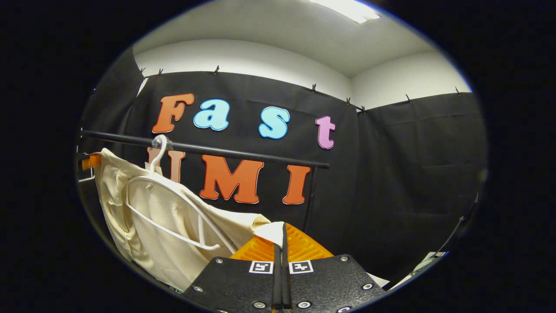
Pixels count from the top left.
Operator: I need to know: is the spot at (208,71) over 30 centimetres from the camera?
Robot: Yep.
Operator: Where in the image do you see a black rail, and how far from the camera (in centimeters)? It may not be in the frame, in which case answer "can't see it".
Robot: (208,150), 26.2 centimetres
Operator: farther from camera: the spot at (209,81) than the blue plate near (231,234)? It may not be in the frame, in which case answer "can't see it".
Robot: can't see it
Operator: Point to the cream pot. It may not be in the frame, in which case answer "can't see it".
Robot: can't see it
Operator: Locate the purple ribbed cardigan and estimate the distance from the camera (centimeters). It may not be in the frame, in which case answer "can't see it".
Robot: can't see it
